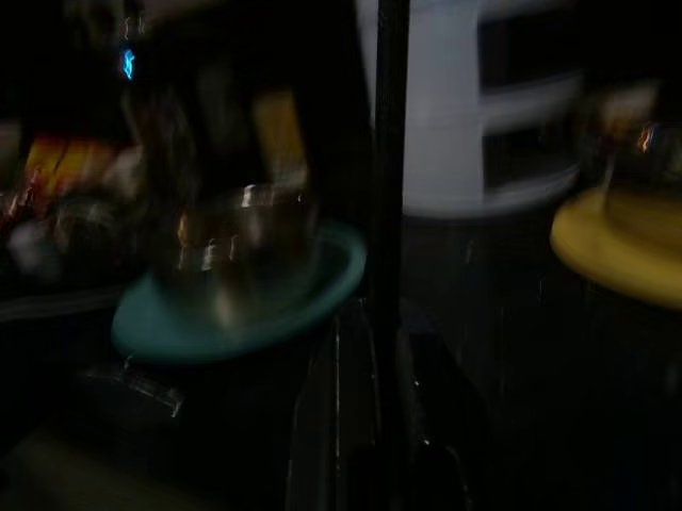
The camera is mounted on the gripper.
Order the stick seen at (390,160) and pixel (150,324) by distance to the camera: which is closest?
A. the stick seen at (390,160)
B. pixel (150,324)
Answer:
A
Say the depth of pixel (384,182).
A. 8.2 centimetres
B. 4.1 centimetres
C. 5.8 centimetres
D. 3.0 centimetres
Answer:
A
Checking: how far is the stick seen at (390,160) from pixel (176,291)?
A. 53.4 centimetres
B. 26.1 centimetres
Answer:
B
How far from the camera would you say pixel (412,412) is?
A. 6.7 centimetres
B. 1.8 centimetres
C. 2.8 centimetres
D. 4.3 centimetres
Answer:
A
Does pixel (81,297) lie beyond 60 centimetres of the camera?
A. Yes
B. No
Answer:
B
